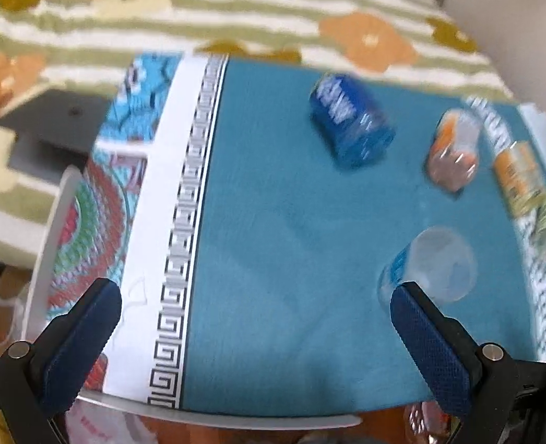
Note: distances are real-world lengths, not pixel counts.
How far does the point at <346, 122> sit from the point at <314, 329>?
Around 19.3 centimetres
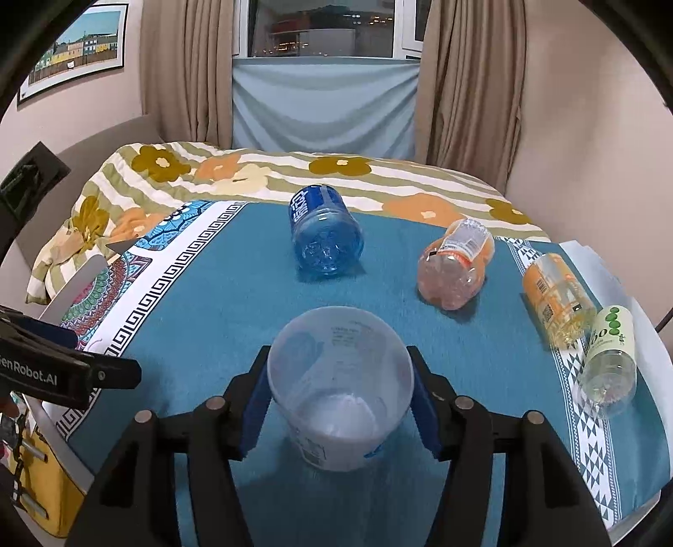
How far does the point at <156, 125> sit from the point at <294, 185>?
Around 121.2 centimetres
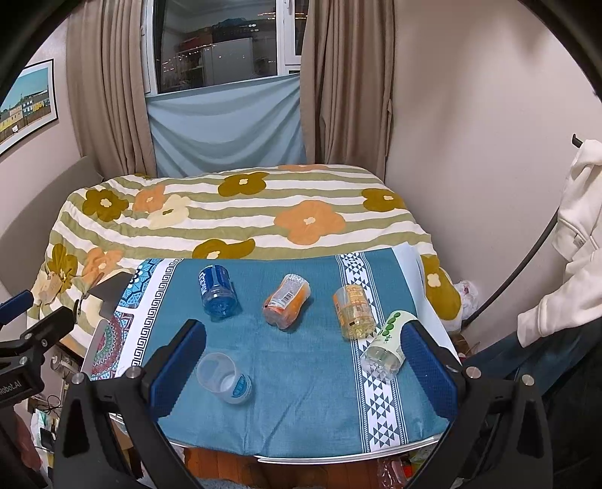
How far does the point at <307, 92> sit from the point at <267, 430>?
Around 150.6 centimetres
